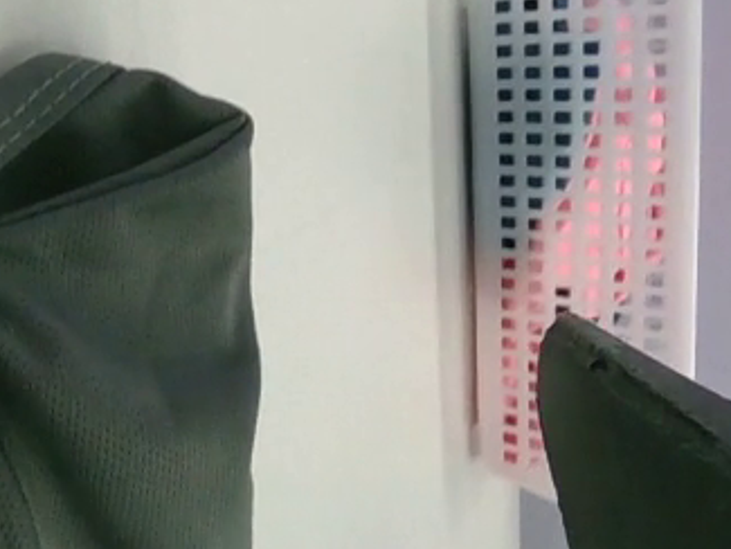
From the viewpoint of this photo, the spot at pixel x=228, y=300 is 18.4 centimetres away.
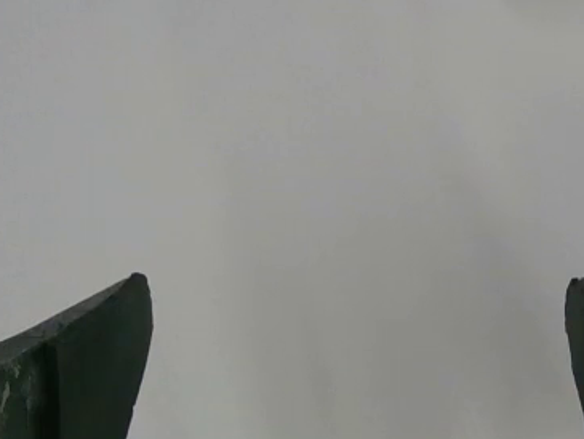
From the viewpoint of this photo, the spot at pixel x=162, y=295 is 39.5 centimetres away.
